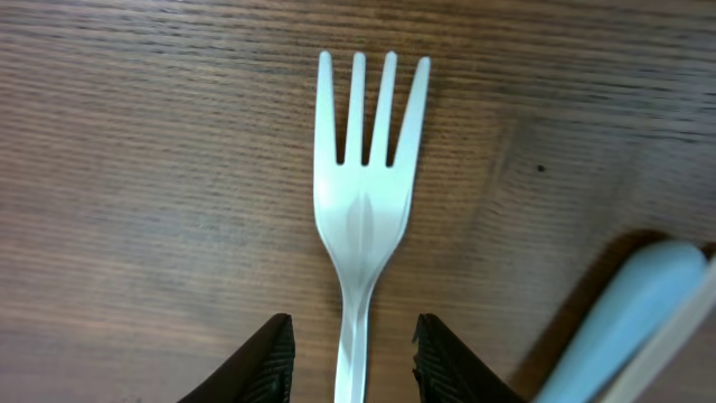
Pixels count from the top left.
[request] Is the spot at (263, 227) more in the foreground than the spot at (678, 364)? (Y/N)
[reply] Y
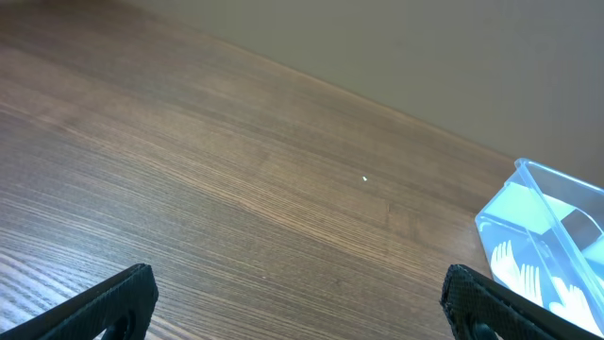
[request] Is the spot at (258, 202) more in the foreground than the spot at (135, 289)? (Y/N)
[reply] N
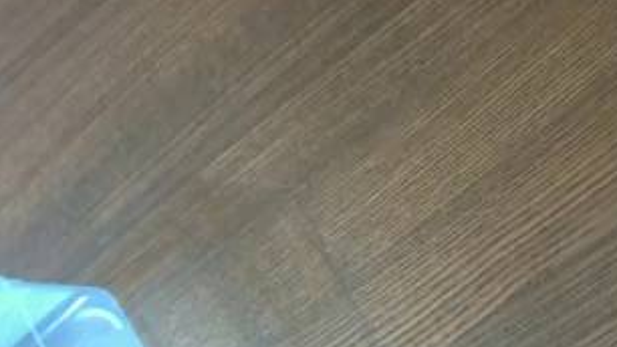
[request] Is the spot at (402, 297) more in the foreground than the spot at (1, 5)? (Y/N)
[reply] Y
